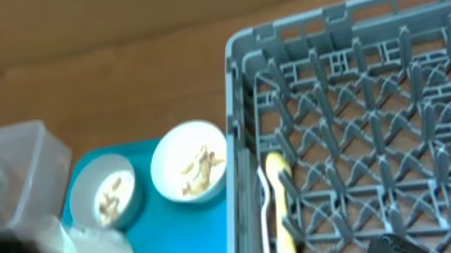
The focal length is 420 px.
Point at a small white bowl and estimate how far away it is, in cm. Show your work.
Pixel: (197, 134)
Endpoints: (188, 122), (188, 202)
Size in pixels = 202 - 122 = 80 px
Actual size ~ 11.6 cm
Depth = focal length * actual size / size in pixels = 420 * 11.6 / 80 = 60.9 cm
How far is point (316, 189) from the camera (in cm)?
51.7
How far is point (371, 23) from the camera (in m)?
0.54
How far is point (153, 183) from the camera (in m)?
0.65
